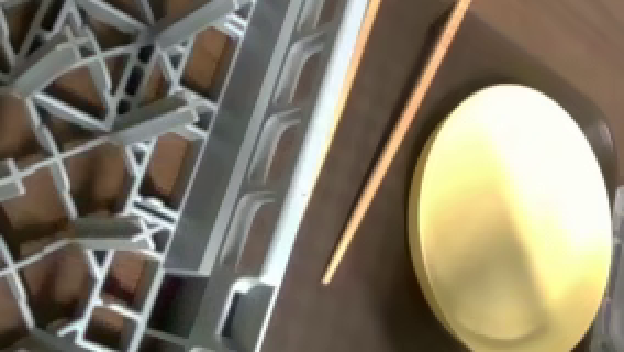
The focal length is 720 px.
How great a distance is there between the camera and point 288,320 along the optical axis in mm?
403

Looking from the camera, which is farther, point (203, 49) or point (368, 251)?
point (368, 251)

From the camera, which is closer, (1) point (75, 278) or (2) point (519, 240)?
(1) point (75, 278)

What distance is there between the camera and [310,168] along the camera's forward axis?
30.0 centimetres

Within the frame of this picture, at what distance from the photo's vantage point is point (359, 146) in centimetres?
44.2

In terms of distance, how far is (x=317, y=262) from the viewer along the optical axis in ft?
1.369

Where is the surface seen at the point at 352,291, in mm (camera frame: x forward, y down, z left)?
(431, 68, -22)

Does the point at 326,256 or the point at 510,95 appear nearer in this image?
the point at 326,256

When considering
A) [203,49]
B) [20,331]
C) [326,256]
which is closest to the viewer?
[20,331]

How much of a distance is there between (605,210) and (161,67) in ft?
1.143

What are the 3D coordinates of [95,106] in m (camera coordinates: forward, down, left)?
(0.339, -0.034, 0.106)

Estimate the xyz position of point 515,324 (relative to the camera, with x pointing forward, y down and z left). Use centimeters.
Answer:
(50.5, 9.9, -13.3)

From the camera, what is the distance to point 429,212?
0.465 m

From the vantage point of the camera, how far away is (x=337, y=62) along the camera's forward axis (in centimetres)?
31.4

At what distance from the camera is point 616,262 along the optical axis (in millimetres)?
576

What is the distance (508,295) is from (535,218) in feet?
0.197

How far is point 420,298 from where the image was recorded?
1.517 ft

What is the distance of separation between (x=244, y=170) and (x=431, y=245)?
7.00 inches

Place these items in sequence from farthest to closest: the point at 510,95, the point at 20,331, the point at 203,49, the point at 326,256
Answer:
the point at 510,95 → the point at 326,256 → the point at 203,49 → the point at 20,331

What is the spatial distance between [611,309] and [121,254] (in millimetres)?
389

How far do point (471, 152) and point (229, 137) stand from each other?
0.201 m

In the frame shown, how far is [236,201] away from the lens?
0.323m

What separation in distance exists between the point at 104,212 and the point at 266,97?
0.315 feet
